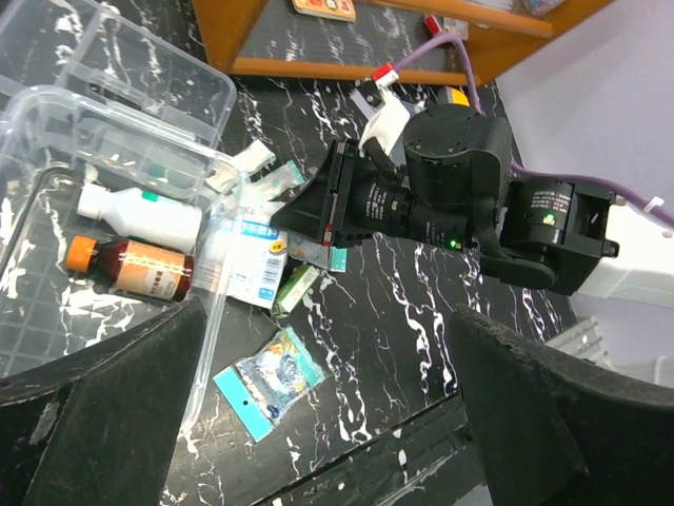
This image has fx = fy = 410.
A gripper closing on the white bottle at (137, 213) needs an opening of about 41mm.
From the orange cap at (80, 252) to the white bottle at (137, 213) it is 55mm.
The camera sees the orange cap at (80, 252) at a depth of 333mm.
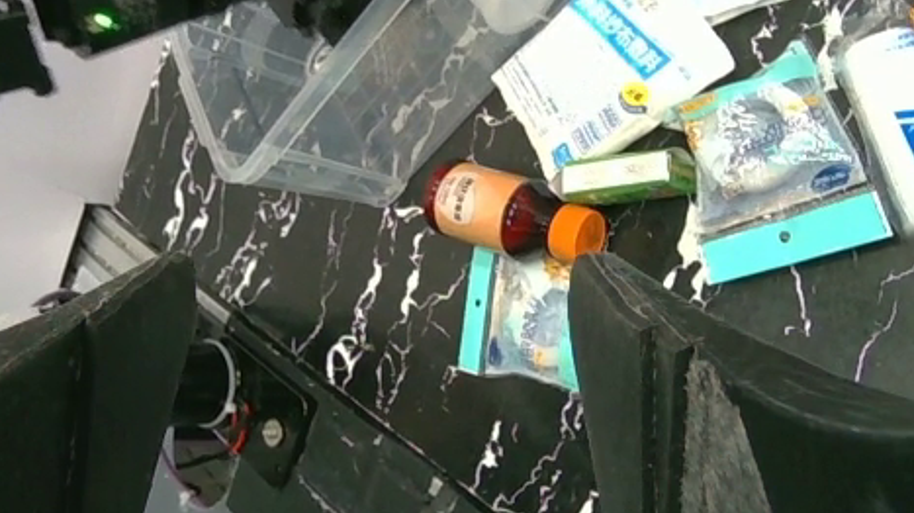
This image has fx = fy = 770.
A gripper closing on the bottle at (505, 212) needs an opening of about 41mm.
The camera sees the bottle at (505, 212) at a depth of 397mm.
